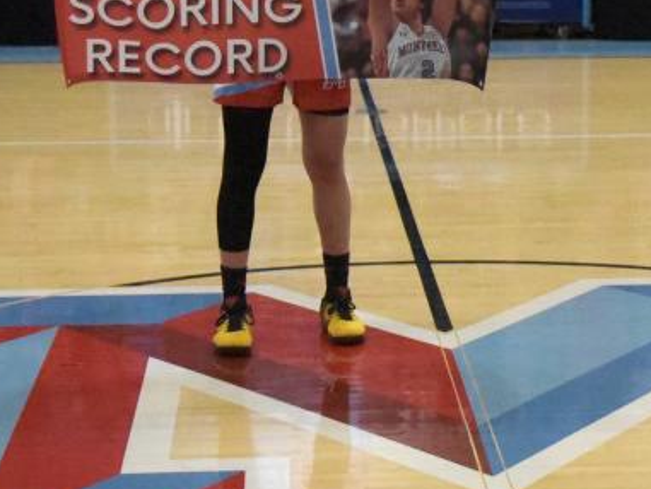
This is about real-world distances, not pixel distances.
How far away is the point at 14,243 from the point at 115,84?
180 inches

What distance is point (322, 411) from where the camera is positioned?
5784mm

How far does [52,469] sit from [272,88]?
149 cm

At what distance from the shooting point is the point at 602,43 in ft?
46.5

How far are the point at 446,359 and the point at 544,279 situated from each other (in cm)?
113

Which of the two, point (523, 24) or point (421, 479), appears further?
point (523, 24)

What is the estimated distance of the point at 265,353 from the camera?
6.37m

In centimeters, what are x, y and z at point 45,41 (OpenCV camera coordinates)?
(-209, -152, 1438)

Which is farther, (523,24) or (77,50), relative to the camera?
(523,24)

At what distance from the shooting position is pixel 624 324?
6651 mm

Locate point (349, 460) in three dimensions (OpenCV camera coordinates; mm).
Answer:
(69, 606, 5381)

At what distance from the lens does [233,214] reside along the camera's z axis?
20.5ft

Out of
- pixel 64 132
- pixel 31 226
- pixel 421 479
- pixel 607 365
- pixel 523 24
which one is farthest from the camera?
pixel 523 24

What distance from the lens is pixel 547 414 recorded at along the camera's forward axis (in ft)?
18.8

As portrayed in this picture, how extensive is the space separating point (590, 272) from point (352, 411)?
1.90 meters

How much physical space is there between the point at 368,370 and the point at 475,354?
0.40m

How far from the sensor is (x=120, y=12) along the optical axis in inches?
252

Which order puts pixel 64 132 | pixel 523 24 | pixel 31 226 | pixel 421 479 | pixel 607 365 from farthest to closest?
pixel 523 24 → pixel 64 132 → pixel 31 226 → pixel 607 365 → pixel 421 479

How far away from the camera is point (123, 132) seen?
35.0 ft

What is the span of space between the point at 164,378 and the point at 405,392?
0.79 meters

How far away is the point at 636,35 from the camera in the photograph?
565 inches

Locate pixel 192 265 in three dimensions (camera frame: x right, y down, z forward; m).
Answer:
(-0.53, 0.08, 7.63)
